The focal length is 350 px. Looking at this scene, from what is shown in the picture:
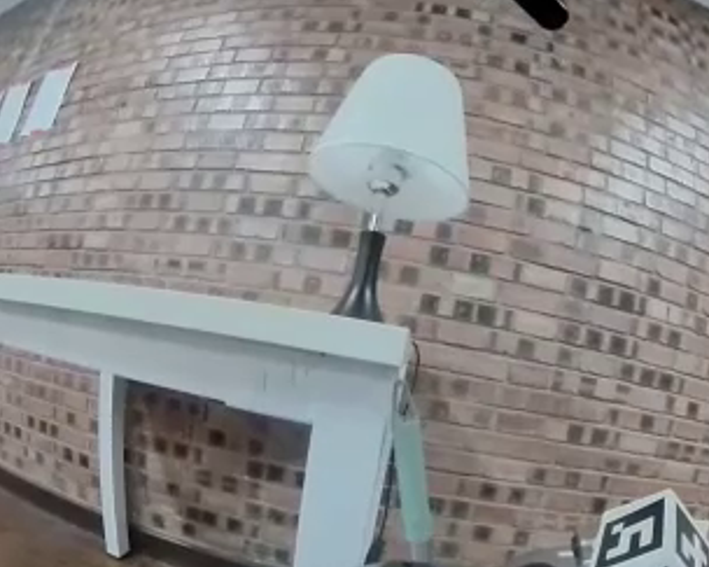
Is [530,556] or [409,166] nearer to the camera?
[530,556]

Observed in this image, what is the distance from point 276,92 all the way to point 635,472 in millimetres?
1453

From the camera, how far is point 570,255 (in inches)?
31.88

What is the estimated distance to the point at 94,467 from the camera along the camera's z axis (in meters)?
0.889

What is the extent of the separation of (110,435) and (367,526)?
3.072 feet

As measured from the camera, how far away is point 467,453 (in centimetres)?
74.7

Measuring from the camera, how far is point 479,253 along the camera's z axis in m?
0.841

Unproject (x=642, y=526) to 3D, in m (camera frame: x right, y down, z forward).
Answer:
(0.176, 0.137, 0.135)

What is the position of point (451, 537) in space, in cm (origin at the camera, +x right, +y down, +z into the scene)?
(23.6, 63.4, 70.5)

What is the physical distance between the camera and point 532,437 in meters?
0.732

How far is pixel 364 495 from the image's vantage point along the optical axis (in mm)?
210

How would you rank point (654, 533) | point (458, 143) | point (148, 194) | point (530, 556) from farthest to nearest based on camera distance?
point (148, 194) → point (458, 143) → point (530, 556) → point (654, 533)

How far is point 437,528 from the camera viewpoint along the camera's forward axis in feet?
2.348

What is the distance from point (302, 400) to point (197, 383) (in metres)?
0.086

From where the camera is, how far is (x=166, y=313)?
9.21 inches

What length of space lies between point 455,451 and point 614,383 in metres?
0.458

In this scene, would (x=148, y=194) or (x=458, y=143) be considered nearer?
(x=458, y=143)

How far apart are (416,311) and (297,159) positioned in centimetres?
50.5

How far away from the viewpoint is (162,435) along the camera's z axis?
2.845 ft

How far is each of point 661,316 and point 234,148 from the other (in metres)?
1.240

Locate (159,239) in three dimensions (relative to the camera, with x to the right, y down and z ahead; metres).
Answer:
(-0.543, -0.144, 0.979)

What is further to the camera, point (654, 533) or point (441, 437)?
point (441, 437)

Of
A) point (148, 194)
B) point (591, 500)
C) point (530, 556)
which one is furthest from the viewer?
point (148, 194)
